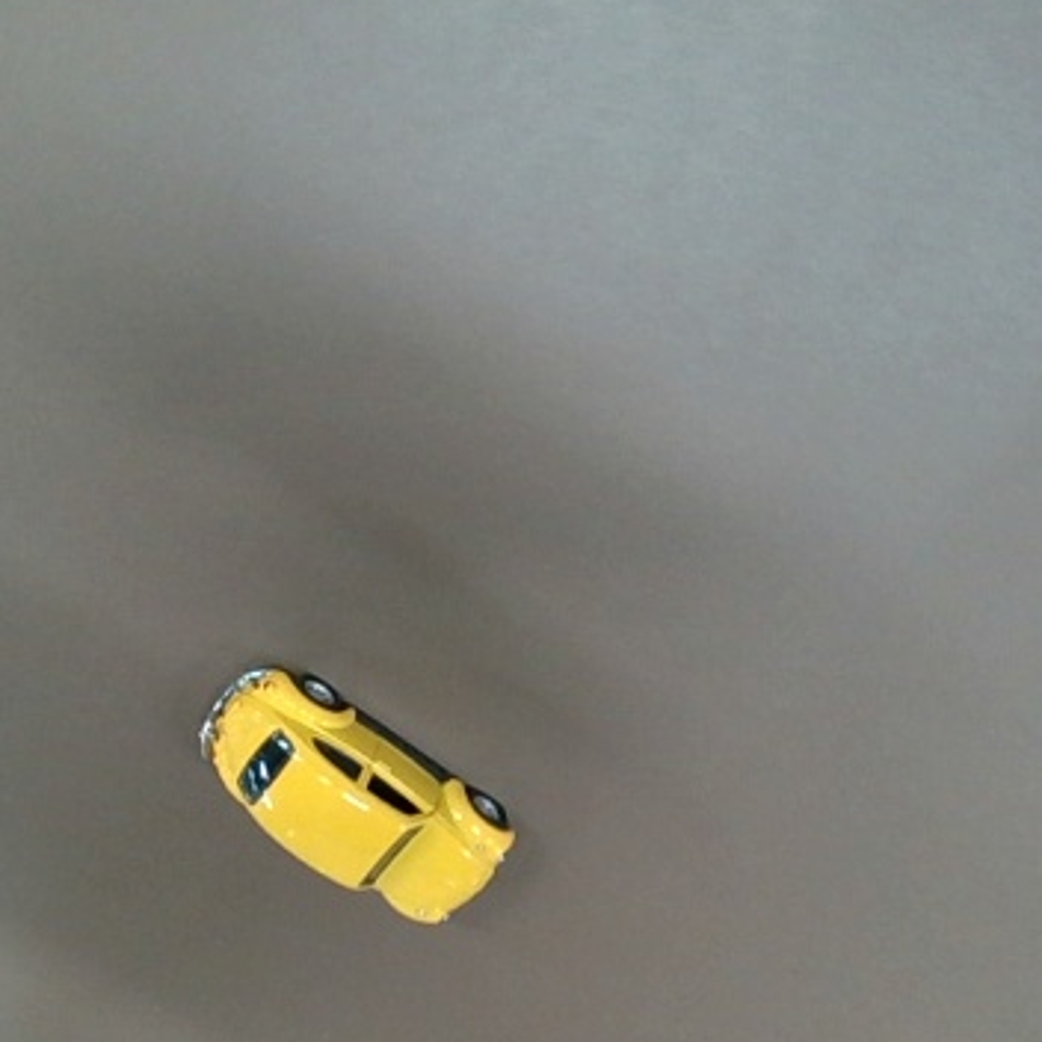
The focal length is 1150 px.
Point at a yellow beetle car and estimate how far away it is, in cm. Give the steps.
Location: (362, 806)
Endpoints: (217, 704), (480, 886)
Size in pixels = sqrt((480 - 217)^2 + (886 - 704)^2) = 320 px
Actual size ≈ 10.6 cm
Depth = focal length * actual size / size in pixels = 1150 * 10.6 / 320 = 38.1 cm
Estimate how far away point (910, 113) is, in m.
0.302
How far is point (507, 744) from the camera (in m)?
0.387
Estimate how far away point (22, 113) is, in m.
0.327
